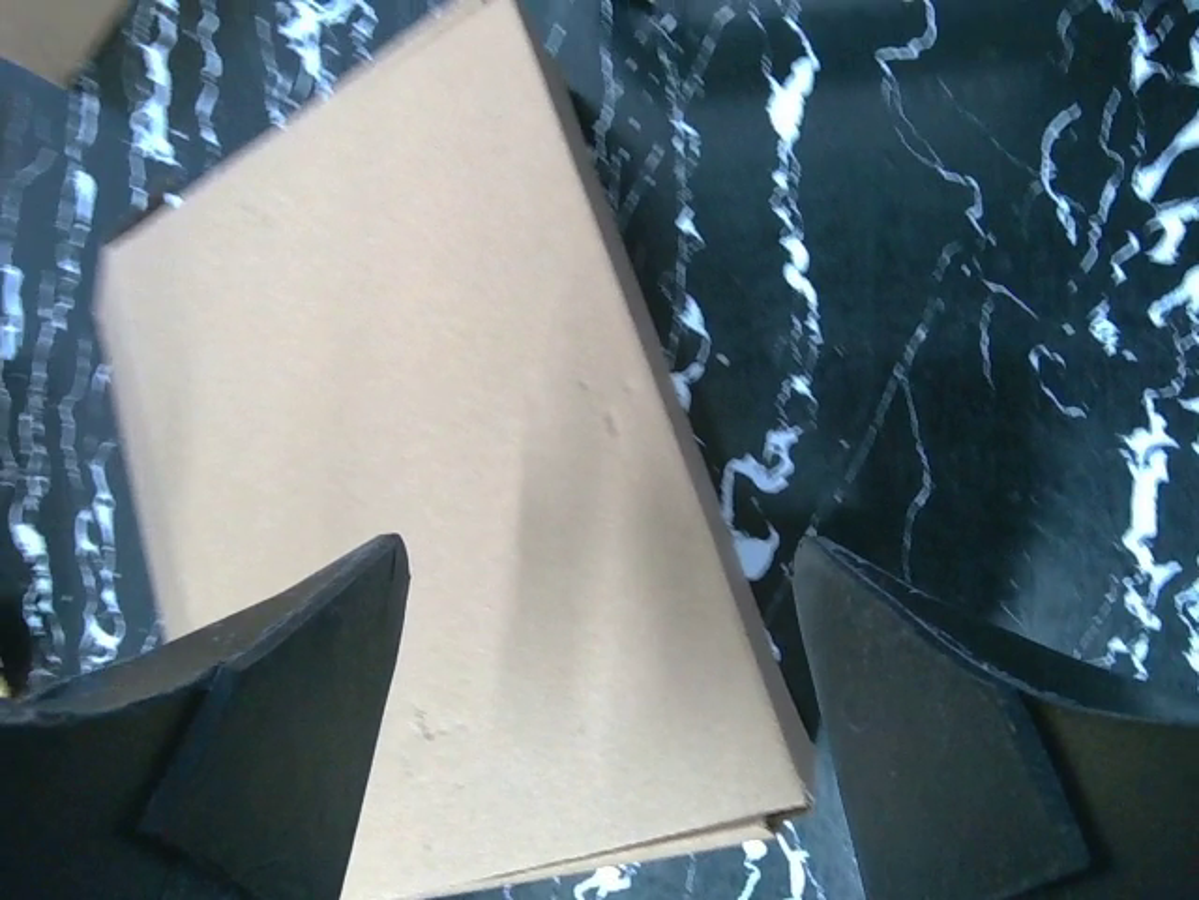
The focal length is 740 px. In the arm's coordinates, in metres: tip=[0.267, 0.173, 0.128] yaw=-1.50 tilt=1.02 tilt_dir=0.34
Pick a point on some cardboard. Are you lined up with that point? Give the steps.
Cardboard: at (394, 300)
Where the gripper would land if lowered straight down: (675, 547)
Error right in the image ~ -0.091 m
Error up in the image ~ 0.078 m
Image right, in the arm's axes = (cos(yaw), sin(yaw)) = (cos(-1.50), sin(-1.50)) = (0.071, -0.997)
Image up, in the arm's axes = (-sin(yaw), cos(yaw)) = (0.997, 0.071)
Move = error right * image right + error up * image up = -0.091 * (0.071, -0.997) + 0.078 * (0.997, 0.071) = (0.071, 0.096) m
Goal = tip + move = (0.267, 0.173) + (0.071, 0.096) = (0.338, 0.269) m
Length of the move = sqrt(0.071**2 + 0.096**2) = 0.119 m
Lined up (within 0.02 m)? 0.119 >= 0.02, so no
